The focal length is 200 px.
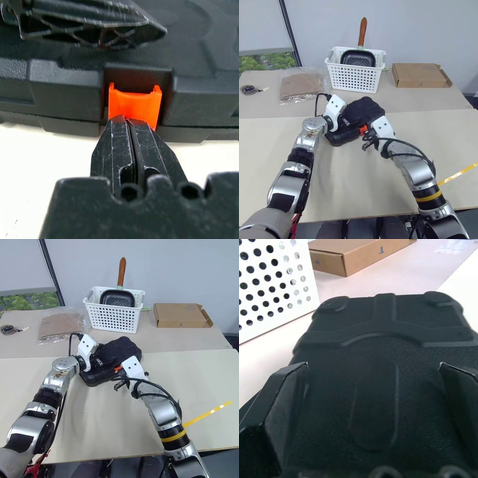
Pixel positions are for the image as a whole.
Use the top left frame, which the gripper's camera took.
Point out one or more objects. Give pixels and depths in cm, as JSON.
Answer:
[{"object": "orange latch", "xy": [134, 104], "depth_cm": 9.7}]

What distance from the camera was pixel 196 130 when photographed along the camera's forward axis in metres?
0.127

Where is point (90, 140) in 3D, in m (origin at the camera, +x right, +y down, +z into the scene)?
(-0.021, 0.015, 0.143)

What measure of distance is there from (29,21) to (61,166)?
0.087m

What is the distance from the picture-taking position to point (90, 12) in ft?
0.287

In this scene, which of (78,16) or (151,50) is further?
(151,50)

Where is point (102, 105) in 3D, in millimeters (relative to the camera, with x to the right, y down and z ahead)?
(-10, -8, 112)

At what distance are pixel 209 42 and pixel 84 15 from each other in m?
0.080

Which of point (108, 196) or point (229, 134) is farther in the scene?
point (229, 134)

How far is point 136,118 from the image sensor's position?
10.1 centimetres

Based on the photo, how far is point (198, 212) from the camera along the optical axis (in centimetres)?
4.5

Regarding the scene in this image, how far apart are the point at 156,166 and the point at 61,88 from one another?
0.066 m

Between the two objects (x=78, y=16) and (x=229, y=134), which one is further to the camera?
(x=229, y=134)

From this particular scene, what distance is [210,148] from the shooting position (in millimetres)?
148

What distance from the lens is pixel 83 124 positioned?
12.6 centimetres

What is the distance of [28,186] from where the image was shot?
0.120 metres

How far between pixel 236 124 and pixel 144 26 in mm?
81

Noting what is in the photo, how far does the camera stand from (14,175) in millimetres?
123
